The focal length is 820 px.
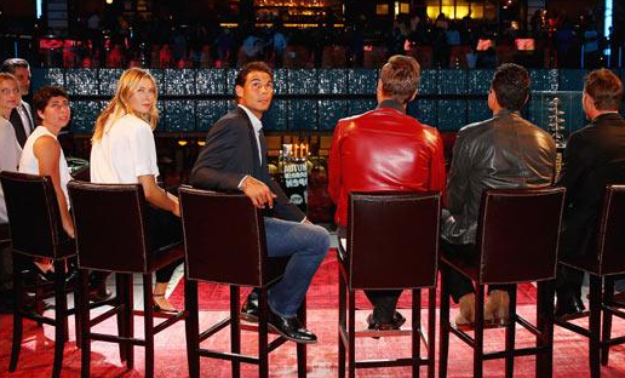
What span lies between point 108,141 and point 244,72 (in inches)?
27.8

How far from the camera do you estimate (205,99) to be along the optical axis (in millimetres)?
12949

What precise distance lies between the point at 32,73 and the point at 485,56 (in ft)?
23.7

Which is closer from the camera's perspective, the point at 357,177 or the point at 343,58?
the point at 357,177

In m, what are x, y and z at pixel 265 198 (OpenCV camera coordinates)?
(-0.17, 0.03, 2.92)

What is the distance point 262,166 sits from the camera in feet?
10.8

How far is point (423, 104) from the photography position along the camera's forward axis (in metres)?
13.3

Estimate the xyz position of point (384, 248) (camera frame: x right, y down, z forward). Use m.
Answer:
(0.26, 0.21, 2.89)

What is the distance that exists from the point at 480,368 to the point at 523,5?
17.8 m

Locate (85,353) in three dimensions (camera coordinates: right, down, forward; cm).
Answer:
(-90, 65, 326)

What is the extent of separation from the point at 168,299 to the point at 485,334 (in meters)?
1.87

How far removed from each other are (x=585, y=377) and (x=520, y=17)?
17.2 metres

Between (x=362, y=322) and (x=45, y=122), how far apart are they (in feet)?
6.14

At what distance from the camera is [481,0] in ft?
63.0

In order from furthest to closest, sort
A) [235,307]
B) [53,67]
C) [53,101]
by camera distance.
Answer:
[53,67], [53,101], [235,307]

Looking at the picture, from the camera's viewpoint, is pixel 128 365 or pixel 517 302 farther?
pixel 517 302

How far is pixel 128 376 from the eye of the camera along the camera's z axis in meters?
3.54

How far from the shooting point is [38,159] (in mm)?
3837

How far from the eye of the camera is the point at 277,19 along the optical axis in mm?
14878

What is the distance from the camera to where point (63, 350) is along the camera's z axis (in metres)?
3.58

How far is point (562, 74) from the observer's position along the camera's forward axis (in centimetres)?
1342

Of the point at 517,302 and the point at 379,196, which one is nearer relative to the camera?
the point at 379,196

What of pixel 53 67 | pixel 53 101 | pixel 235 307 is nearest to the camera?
pixel 235 307
